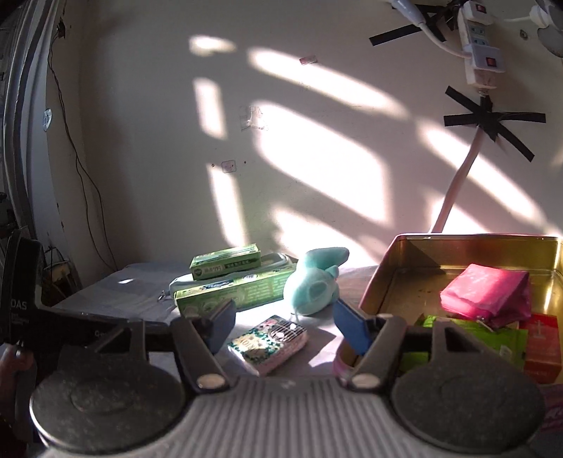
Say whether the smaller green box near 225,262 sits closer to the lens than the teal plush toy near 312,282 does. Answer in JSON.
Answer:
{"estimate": false}
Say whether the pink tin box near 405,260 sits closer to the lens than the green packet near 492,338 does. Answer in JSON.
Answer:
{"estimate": false}
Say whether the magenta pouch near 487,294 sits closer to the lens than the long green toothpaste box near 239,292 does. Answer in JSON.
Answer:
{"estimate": true}
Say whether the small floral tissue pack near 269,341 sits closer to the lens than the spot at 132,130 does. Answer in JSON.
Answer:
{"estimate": true}
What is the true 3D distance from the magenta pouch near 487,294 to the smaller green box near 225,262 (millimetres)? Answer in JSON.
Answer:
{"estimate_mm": 384}
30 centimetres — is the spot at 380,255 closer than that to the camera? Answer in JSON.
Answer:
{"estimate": false}
